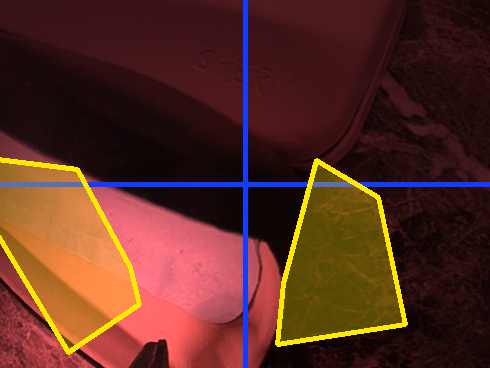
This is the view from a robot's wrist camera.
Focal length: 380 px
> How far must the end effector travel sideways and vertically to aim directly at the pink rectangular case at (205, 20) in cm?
Left by 0.4 cm / up by 8.0 cm
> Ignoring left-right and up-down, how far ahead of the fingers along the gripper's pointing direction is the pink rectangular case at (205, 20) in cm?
3.5 cm
